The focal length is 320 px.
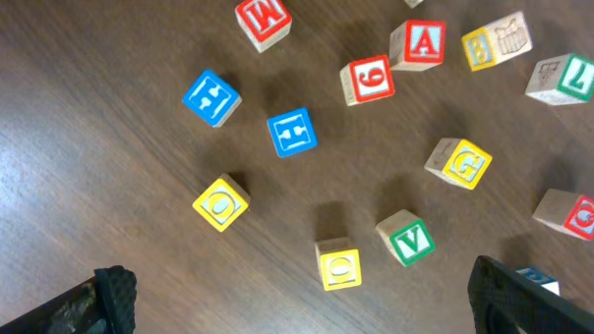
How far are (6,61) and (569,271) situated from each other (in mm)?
521

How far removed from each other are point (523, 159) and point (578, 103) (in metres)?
0.070

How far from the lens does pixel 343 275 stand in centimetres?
25.1

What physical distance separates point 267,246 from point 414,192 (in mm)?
136

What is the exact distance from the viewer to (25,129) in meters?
0.249

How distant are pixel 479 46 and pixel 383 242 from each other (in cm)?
17.9

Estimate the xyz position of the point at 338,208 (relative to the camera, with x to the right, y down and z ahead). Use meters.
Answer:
(0.036, 0.036, 0.277)

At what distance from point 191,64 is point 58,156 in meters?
0.131

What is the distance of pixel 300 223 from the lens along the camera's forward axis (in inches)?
10.84

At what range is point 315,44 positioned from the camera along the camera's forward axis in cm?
26.1

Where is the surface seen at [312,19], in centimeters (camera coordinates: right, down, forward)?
(1.2, -12.0, 25.9)

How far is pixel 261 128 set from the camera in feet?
0.866

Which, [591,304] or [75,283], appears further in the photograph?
[591,304]

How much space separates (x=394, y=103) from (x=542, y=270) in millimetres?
215

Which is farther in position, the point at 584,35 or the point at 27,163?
the point at 584,35

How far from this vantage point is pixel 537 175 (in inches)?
11.38

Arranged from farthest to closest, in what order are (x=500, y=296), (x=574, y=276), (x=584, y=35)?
(x=574, y=276)
(x=584, y=35)
(x=500, y=296)

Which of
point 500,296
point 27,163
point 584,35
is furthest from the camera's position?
point 584,35

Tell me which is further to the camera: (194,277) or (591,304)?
(591,304)

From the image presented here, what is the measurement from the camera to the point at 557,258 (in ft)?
0.987

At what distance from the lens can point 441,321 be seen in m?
0.297

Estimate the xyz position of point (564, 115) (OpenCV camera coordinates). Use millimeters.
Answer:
(239, -46, 286)

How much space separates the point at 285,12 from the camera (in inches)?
8.97
